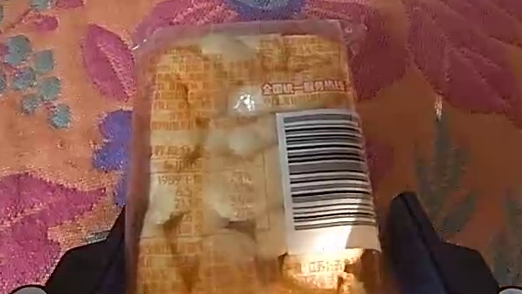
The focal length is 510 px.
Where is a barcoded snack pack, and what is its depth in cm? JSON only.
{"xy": [252, 192], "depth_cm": 9.5}
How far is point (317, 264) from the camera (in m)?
0.09
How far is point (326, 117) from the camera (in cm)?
10.4
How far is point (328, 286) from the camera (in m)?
0.09
